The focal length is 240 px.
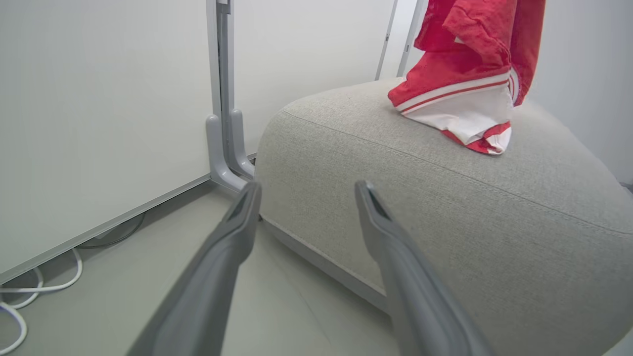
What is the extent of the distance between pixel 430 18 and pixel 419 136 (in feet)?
0.53

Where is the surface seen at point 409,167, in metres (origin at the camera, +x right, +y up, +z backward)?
(0.118, 0.005, -0.303)

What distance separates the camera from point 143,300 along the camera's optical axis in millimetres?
428

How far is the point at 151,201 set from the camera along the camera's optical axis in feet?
1.78

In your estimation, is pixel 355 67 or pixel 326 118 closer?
pixel 326 118

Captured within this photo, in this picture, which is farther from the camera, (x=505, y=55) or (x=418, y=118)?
(x=418, y=118)

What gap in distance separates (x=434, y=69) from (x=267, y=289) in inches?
19.12

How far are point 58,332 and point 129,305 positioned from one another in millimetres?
105

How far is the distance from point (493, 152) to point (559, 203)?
8.4 cm

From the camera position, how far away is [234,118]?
2.178 feet

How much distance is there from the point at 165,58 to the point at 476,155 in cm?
55.7

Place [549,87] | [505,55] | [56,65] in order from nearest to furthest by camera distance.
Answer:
[505,55] → [56,65] → [549,87]

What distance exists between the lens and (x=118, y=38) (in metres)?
0.38

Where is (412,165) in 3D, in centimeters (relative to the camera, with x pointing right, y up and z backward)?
(12.1, 0.7, -30.3)

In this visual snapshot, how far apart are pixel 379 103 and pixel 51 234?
0.62m

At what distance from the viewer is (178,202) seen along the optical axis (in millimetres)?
662

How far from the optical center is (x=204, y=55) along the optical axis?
0.53 m

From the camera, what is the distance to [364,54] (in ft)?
3.89

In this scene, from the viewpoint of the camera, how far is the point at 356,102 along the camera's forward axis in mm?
415

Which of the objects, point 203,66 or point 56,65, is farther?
point 203,66

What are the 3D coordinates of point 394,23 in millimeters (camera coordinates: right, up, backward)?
(429, 810, -1293)

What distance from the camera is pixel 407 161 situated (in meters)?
0.31

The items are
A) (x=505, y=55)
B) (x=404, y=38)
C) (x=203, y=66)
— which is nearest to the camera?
(x=505, y=55)
